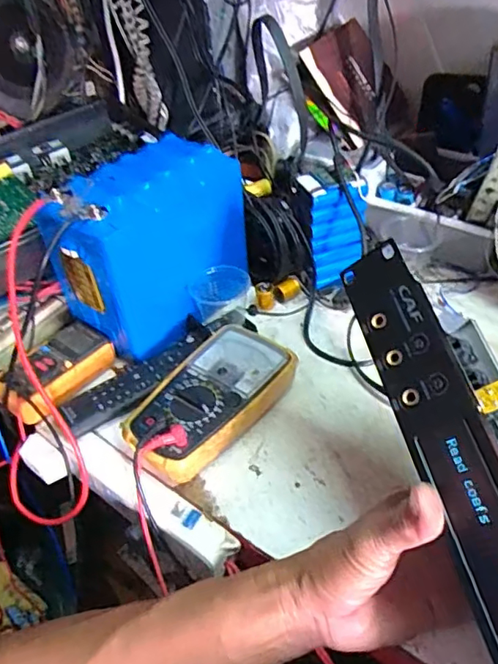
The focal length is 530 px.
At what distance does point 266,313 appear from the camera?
61.3 cm

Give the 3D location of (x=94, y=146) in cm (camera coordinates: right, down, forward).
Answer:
(-21.3, -25.6, 73.4)

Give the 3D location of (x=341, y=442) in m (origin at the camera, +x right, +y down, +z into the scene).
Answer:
(0.084, 0.099, 0.480)

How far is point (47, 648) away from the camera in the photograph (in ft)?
1.220

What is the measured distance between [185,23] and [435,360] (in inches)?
19.69

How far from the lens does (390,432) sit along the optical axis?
0.482m

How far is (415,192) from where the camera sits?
0.654m

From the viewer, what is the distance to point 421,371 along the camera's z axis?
0.312 m

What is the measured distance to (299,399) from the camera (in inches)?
20.40

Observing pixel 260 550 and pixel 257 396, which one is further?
pixel 257 396

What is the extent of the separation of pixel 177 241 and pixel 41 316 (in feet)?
0.650

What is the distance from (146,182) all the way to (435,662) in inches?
17.16

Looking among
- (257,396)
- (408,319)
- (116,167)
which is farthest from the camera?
(116,167)

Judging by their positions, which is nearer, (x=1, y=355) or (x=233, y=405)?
(x=233, y=405)

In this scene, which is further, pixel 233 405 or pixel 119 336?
pixel 119 336

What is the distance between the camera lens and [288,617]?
0.342 meters

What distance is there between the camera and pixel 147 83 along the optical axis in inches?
29.37

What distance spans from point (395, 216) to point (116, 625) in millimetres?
494

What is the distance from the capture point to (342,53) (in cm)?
69.7

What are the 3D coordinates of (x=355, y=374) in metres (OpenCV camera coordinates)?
(0.107, 0.043, 0.534)

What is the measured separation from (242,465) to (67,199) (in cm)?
29.0

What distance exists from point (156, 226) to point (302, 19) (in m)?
0.422

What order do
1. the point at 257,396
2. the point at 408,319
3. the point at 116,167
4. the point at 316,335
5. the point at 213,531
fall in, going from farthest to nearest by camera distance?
the point at 316,335
the point at 116,167
the point at 257,396
the point at 213,531
the point at 408,319
